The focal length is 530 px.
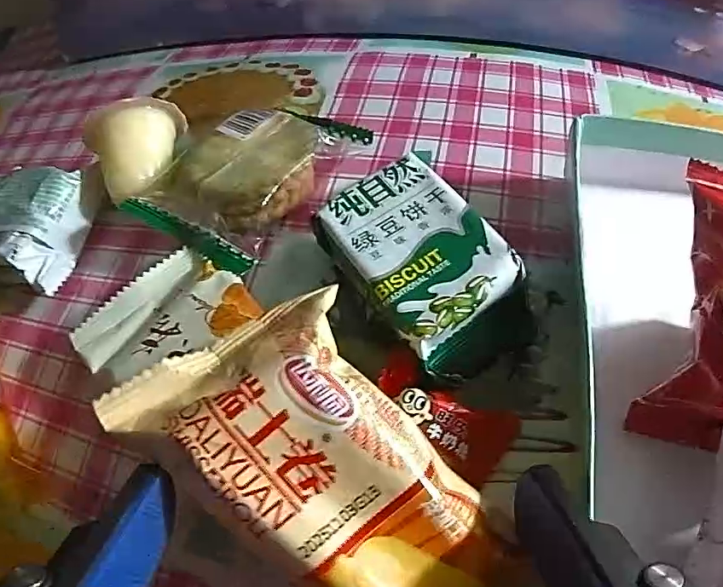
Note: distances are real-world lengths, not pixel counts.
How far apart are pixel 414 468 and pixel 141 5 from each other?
0.320 meters

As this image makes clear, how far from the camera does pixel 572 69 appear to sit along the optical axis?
23.0cm

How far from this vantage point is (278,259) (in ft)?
0.617

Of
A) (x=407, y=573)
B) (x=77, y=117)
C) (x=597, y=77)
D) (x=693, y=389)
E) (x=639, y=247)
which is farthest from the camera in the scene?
(x=77, y=117)

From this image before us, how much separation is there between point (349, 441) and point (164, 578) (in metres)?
0.084

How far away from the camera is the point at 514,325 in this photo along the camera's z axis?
0.151m

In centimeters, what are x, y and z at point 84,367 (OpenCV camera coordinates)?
(-10.3, 2.7, 17.5)

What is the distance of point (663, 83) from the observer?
220 mm

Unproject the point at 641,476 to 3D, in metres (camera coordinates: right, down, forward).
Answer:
(0.080, 0.050, 0.126)

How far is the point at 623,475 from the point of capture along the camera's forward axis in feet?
0.418

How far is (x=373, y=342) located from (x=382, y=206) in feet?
0.141

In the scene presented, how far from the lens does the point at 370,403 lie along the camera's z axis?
0.105 m

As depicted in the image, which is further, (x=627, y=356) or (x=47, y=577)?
(x=627, y=356)

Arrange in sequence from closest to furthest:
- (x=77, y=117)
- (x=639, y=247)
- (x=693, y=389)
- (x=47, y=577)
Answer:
(x=47, y=577), (x=693, y=389), (x=639, y=247), (x=77, y=117)

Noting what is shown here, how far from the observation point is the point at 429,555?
0.098m

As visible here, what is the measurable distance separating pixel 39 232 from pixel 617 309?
0.724 ft

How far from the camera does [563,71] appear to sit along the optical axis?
0.229 m

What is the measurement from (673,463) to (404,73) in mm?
203

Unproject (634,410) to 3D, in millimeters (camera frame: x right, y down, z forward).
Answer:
(77, 31, 130)

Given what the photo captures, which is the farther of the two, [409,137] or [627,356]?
[409,137]

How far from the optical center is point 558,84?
223 mm

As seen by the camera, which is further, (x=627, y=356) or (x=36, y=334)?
(x=36, y=334)

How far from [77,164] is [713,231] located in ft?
0.923
